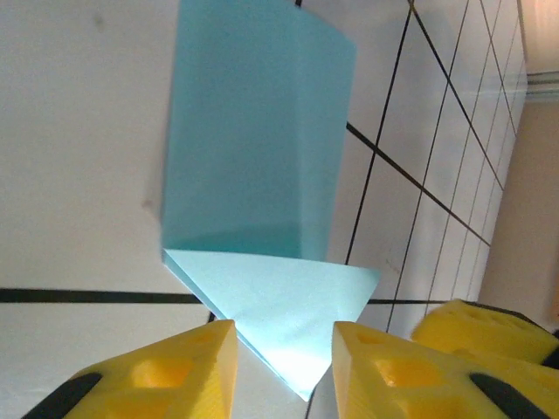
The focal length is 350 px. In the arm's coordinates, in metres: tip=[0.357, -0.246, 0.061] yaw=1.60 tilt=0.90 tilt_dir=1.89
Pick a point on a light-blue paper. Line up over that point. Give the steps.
Light-blue paper: pixel (263, 76)
Spot straight below the gripper: (175, 285)
Gap right in the picture ≈ 0.046 m
Gap up in the picture ≈ 0.076 m
Picture right, in the arm's axes = (cos(yaw), sin(yaw)) = (cos(1.60), sin(1.60)) = (-0.029, 1.000)
Picture up, in the arm's axes = (-sin(yaw), cos(yaw)) = (-1.000, -0.029)
Move = gap right * picture right + gap up * picture up = 0.046 * (-0.029, 1.000) + 0.076 * (-1.000, -0.029) = (-0.077, 0.044) m
Target = tip + move = (0.357, -0.246) + (-0.077, 0.044) = (0.280, -0.202) m
Distance to move = sqrt((-0.077)^2 + 0.044^2) = 0.089 m
Already lined up (within 0.02 m)? 0.089 >= 0.02, so no
